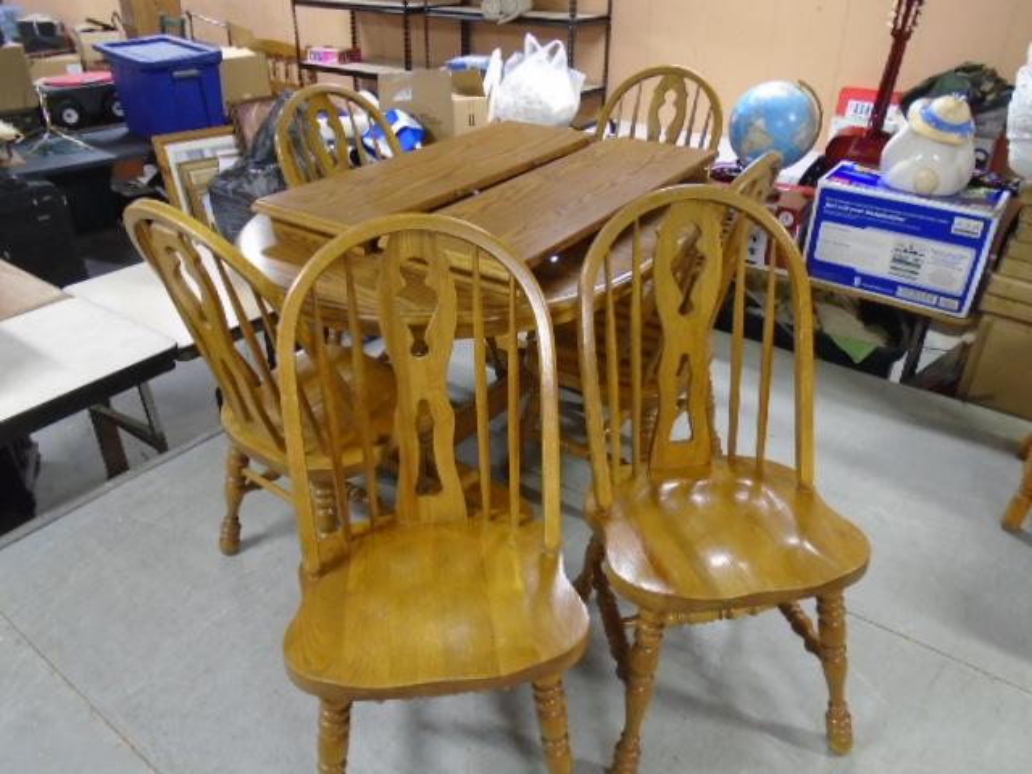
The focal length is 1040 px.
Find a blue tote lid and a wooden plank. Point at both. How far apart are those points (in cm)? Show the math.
Blue tote lid: at (160, 52), depth ≈ 390.8 cm
Wooden plank: at (420, 178), depth ≈ 250.5 cm
Gap across the image ≈ 133.3 cm
Depth gap = 390.8 - 250.5 = 140.3 cm
Straight-line distance = √(gap across the image² + depth gap²) = √(133.3² + 140.3²) = 193.5 cm
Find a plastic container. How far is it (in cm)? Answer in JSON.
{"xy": [166, 83], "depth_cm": 383.2}
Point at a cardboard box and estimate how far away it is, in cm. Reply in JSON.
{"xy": [902, 239], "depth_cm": 305.5}
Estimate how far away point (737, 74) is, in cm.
390.7
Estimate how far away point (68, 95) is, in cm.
419.0
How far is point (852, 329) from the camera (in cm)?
330.9
